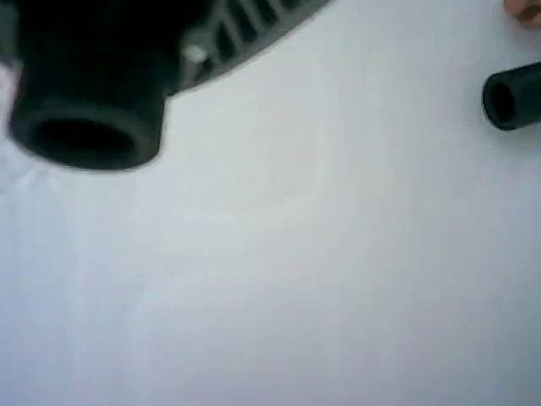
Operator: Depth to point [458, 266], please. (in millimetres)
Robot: about 245 mm
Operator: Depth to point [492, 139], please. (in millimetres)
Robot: about 235 mm
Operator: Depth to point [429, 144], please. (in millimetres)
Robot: about 238 mm
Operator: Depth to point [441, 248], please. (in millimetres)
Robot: about 244 mm
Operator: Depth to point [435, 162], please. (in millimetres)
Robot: about 239 mm
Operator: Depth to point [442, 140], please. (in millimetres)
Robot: about 237 mm
